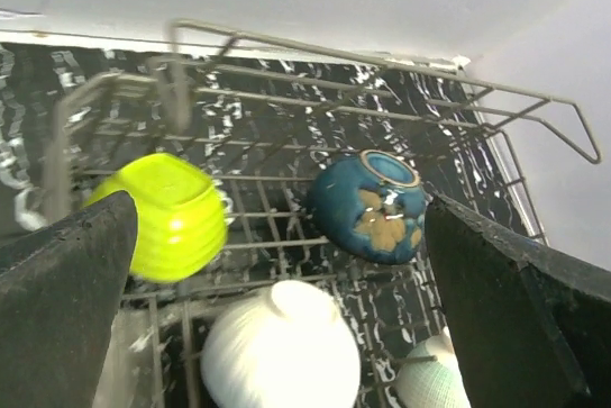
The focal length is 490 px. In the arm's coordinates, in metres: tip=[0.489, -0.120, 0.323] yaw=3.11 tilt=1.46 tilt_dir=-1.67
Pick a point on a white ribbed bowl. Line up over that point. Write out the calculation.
White ribbed bowl: at (280, 362)
Where the gripper would land: (62, 342)
Error right in the image ≈ 0.114 m
Error up in the image ≈ -0.018 m
Image right, in the arm's axes = (cos(yaw), sin(yaw)) = (cos(3.11), sin(3.11)) = (-1.000, 0.032)
Image up, in the arm's axes = (-sin(yaw), cos(yaw)) = (-0.032, -1.000)
Move = error right × image right + error up × image up = 0.114 × (-1.000, 0.032) + (-0.018) × (-0.032, -1.000) = (-0.113, 0.022) m
New position = tip + move = (0.489, -0.120) + (-0.113, 0.022) = (0.376, -0.098) m
Distance to move = √((-0.113)² + 0.022²) = 0.115 m
Lined up to begin with (within 0.02 m)? 0.115 ≥ 0.02, so no
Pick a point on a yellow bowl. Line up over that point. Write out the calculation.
Yellow bowl: at (181, 217)
Where the gripper would land: (62, 342)
Error right in the image ≈ 0.037 m
Error up in the image ≈ 0.068 m
Image right, in the arm's axes = (cos(yaw), sin(yaw)) = (cos(3.11), sin(3.11)) = (-1.000, 0.032)
Image up, in the arm's axes = (-sin(yaw), cos(yaw)) = (-0.032, -1.000)
Move = error right × image right + error up × image up = 0.037 × (-1.000, 0.032) + 0.068 × (-0.032, -1.000) = (-0.039, -0.067) m
New position = tip + move = (0.489, -0.120) + (-0.039, -0.067) = (0.450, -0.187) m
Distance to move = √((-0.039)² + (-0.067)²) = 0.078 m
Lined up to begin with (within 0.02 m)? 0.078 ≥ 0.02, so no
